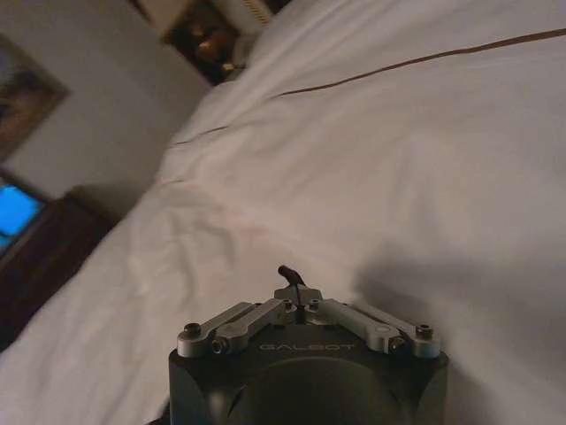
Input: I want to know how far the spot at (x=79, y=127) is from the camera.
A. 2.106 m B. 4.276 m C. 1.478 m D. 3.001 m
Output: D
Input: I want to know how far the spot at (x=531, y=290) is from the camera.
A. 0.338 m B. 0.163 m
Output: B
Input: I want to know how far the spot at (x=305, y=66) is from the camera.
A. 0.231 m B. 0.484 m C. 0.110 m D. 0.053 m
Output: B
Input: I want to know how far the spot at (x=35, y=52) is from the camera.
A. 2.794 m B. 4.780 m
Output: A
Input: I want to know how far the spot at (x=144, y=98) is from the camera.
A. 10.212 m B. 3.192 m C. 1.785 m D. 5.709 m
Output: B
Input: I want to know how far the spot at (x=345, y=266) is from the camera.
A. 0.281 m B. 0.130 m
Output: A
